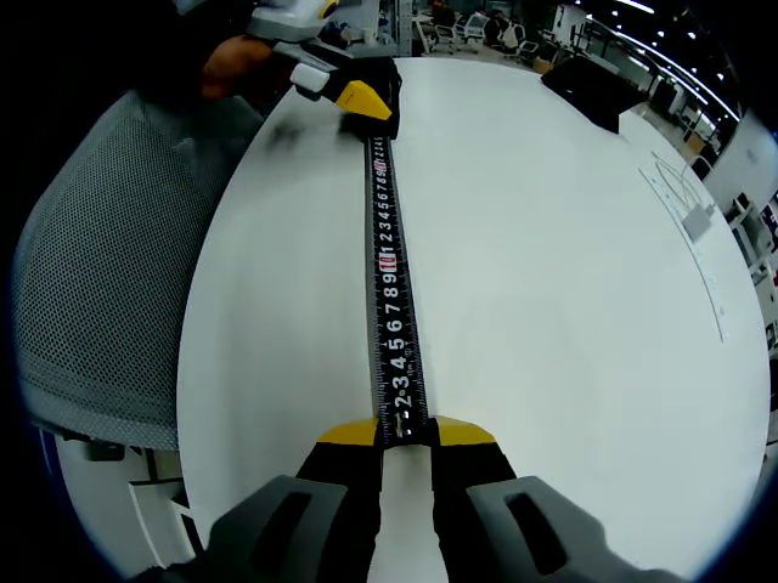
The camera is separated from the tape measure at (395,355) by thirteen centimetres.
